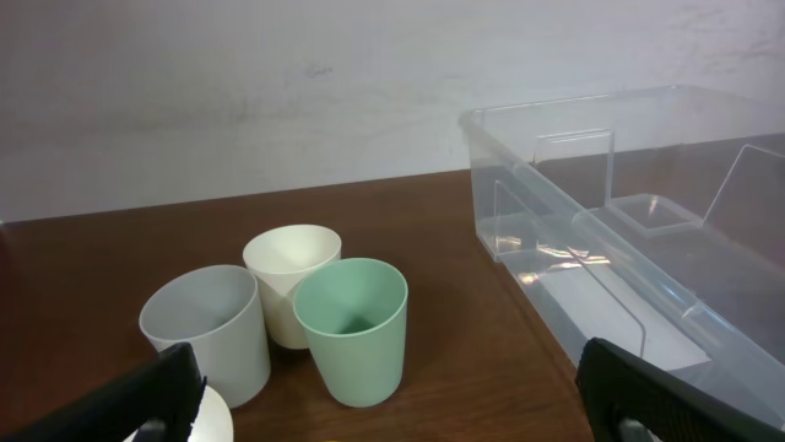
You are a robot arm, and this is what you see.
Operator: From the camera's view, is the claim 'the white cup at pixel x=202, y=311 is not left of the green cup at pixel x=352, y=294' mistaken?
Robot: Yes.
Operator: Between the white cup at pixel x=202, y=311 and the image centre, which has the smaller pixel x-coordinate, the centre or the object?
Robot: The object.
